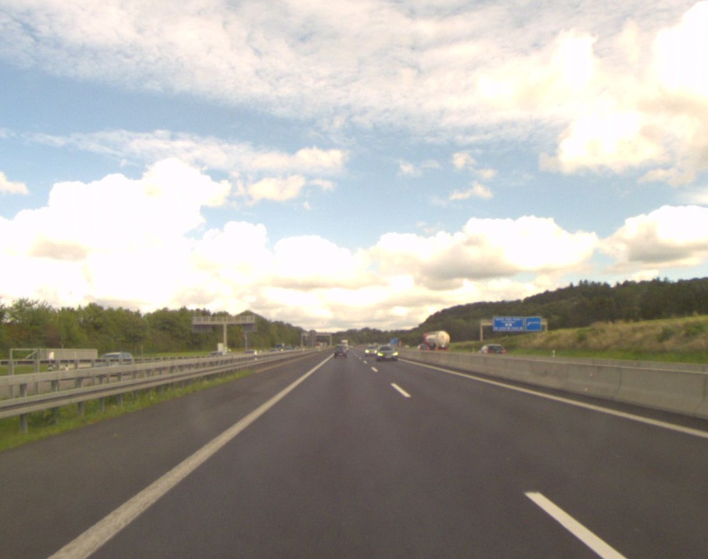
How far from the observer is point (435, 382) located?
79.2ft

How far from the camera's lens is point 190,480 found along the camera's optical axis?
7.67 meters

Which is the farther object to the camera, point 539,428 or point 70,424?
point 70,424

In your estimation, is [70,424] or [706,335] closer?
[70,424]

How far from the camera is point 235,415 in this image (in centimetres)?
1482

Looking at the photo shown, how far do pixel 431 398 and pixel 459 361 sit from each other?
18.2 m

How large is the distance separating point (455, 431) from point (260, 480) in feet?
15.6

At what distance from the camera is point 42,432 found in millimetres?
12904

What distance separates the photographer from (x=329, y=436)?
10987 mm

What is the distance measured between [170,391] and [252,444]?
503 inches

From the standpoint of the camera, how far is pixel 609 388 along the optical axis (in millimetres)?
15195

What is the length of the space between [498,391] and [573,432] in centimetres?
872

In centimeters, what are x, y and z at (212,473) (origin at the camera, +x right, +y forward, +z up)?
(-190, 798, -260)

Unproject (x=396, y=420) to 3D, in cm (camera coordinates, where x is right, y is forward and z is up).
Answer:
(88, 1284, -302)

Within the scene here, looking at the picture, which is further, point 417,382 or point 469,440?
point 417,382

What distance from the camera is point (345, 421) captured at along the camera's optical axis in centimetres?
1318

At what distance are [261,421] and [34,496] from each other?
690cm

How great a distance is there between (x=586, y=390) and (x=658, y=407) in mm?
3887

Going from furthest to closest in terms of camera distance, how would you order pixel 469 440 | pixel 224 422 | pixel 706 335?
pixel 706 335, pixel 224 422, pixel 469 440

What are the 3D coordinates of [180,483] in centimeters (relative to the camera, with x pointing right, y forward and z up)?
(-218, 743, -256)

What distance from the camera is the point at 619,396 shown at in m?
14.5

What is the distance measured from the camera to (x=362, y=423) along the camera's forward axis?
12553mm

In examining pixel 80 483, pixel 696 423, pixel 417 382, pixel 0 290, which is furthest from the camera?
pixel 0 290
